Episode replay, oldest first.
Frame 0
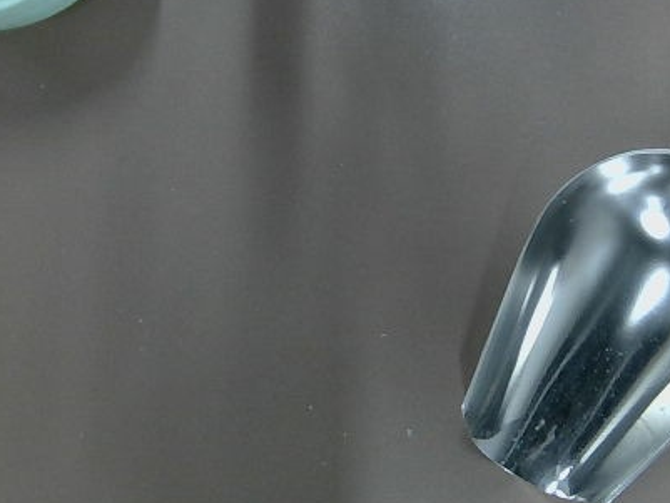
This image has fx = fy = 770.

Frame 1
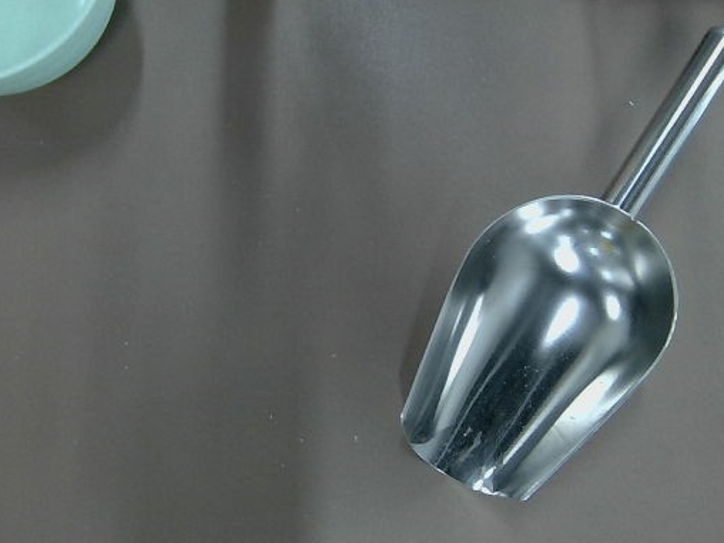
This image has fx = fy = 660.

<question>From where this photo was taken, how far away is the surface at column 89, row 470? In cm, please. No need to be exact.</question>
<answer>33 centimeters</answer>
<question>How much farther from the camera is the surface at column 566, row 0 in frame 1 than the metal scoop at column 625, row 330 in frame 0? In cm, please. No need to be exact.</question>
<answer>5 centimeters</answer>
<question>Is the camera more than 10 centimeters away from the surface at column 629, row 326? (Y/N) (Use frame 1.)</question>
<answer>Y</answer>
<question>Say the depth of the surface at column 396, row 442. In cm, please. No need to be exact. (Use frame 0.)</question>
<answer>33 centimeters</answer>
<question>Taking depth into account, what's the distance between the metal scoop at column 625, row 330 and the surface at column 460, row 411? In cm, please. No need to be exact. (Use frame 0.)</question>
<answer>8 centimeters</answer>
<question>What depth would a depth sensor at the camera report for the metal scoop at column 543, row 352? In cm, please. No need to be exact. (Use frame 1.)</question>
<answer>31 centimeters</answer>
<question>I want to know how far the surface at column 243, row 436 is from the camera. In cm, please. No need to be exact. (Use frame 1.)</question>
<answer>33 centimeters</answer>
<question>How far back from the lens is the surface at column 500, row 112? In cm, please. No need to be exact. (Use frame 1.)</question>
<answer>35 centimeters</answer>
